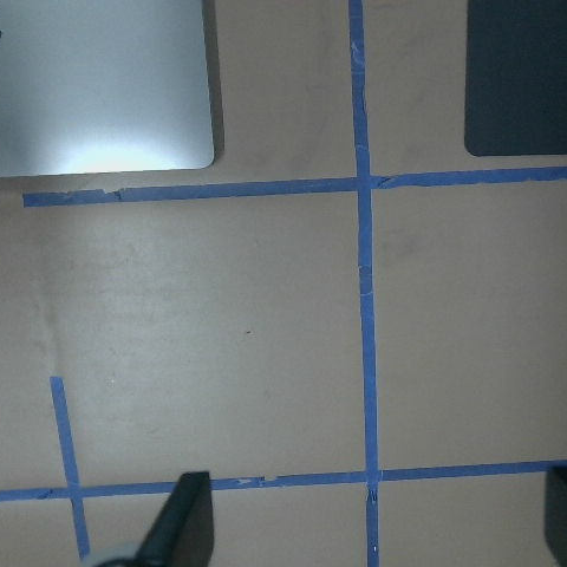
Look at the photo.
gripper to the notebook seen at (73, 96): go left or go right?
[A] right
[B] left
B

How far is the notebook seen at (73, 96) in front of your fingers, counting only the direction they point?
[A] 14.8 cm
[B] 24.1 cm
B

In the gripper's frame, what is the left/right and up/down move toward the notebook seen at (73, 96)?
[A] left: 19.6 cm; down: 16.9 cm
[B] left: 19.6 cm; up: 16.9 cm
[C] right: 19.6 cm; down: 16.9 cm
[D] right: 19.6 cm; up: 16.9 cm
B

